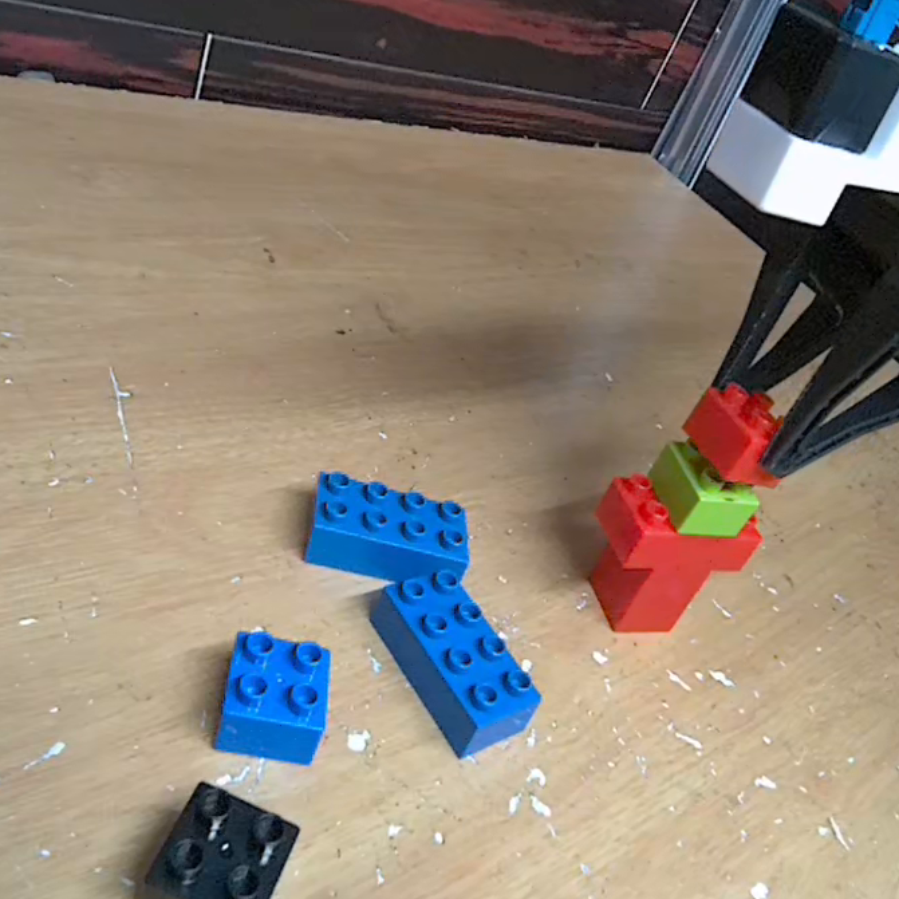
Input: For a two-finger grasp, how wide is the blue square located at (275, 670), in centimeters? Roughly is fine. Say it as you would aloud.
Output: three centimetres
Input: What distance separates the blue square located at (275, 670) from the camera, in centimeters? Roughly is fine. Say it as you would aloud.
Output: twenty-eight centimetres
Input: Tell which is farther away: the lime green brick located at (713, 508) or the black square located at (204, 894).
Output: the lime green brick
